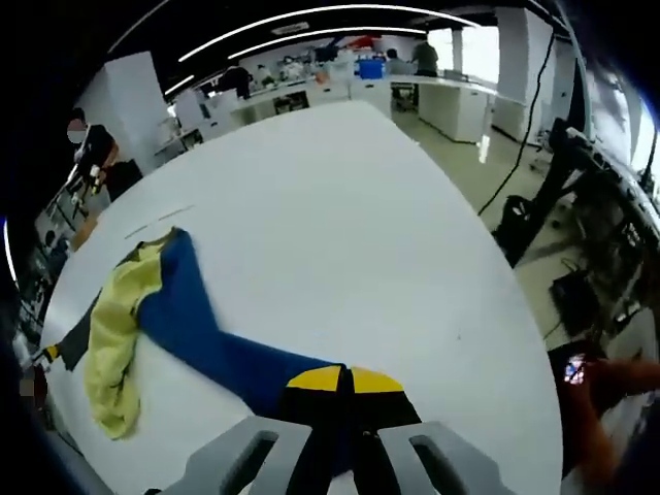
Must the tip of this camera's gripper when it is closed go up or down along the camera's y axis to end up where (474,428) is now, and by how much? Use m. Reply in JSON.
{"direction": "down", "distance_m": 0.065}

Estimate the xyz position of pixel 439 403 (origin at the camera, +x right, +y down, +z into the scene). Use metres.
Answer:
(0.072, 0.100, 0.124)

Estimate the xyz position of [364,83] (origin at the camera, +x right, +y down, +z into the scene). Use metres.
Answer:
(0.220, -1.722, 1.517)

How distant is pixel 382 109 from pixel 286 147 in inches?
75.15

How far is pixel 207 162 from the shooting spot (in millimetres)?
516

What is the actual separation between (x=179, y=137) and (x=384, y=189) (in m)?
2.57

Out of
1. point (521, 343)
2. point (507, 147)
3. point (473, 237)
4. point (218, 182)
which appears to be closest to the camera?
point (521, 343)

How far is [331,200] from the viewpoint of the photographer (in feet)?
0.92

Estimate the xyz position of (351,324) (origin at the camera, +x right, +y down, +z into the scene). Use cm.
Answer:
(0.8, 4.8, 17.5)

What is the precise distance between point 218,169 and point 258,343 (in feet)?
1.57

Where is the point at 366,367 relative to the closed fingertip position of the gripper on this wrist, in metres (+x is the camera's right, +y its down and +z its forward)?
(0.008, 0.021, 0.024)

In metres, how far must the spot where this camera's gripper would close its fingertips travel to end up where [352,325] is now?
0.05

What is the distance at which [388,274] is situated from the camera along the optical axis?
0.20m

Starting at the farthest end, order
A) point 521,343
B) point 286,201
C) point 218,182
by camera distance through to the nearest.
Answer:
point 218,182 > point 286,201 > point 521,343

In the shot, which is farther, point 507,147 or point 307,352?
point 507,147

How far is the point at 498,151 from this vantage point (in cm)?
192.6

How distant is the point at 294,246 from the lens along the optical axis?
0.24 metres

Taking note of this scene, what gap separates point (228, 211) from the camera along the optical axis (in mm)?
307

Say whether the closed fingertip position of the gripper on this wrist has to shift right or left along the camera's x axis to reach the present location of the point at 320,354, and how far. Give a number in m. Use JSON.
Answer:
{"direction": "left", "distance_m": 0.028}

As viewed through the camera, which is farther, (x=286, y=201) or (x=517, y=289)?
(x=286, y=201)

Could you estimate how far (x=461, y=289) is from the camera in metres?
0.18

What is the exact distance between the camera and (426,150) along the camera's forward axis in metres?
1.94

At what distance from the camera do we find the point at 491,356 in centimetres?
13.6

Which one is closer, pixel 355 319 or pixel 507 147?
pixel 355 319

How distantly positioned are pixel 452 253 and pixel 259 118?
3.17 meters

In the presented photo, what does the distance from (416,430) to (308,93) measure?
2.27 meters

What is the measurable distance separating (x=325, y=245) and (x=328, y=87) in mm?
2098
